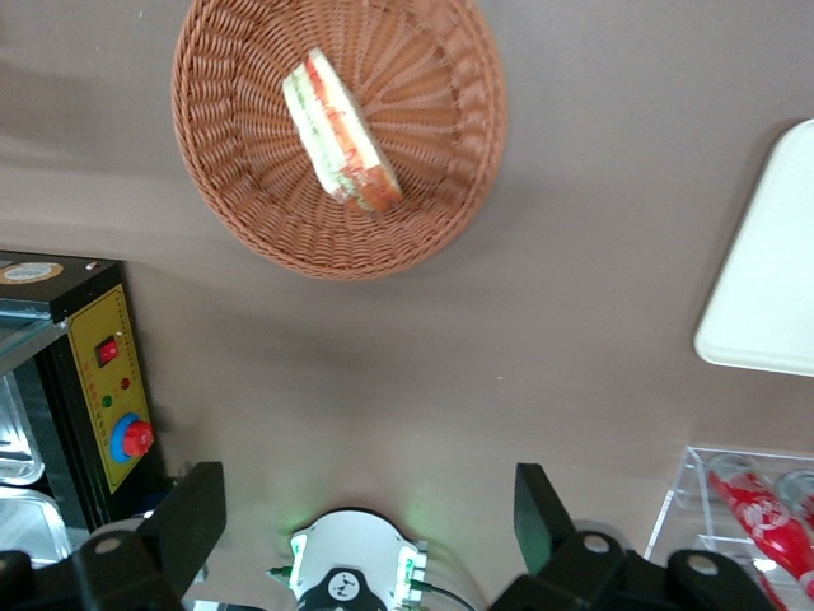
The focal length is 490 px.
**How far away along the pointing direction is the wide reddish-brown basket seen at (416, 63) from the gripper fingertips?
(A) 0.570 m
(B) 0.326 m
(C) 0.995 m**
(B)

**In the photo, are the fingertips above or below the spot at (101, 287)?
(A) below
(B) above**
(A)

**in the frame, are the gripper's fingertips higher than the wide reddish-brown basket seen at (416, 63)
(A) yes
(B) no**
(B)

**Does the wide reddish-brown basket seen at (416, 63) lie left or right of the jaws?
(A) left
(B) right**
(B)

